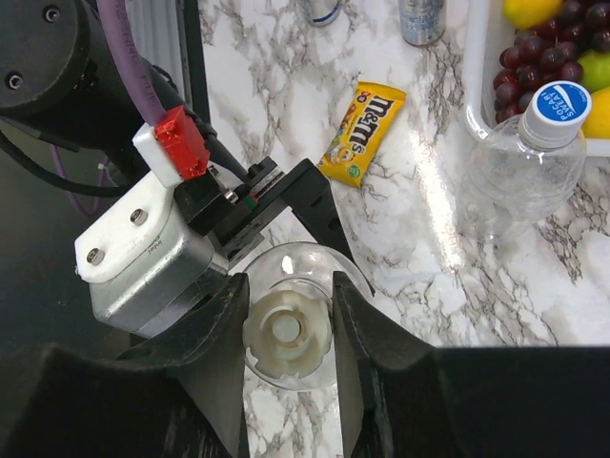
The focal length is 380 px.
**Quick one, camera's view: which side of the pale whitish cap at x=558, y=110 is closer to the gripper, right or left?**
left

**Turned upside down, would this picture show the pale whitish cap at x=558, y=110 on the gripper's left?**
yes

